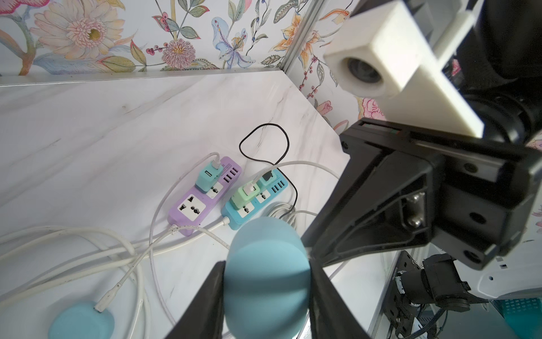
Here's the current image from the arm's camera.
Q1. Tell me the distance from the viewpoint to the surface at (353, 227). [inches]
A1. Approximately 4.5 inches.

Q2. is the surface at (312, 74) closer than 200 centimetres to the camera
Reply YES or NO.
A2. YES

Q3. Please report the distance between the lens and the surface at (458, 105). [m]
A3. Looks like 0.087 metres.

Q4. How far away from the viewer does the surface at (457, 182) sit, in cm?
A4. That's 10.3 centimetres.

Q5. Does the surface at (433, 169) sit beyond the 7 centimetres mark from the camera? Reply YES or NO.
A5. YES

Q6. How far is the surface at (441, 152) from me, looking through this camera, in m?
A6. I'd estimate 0.101 metres.

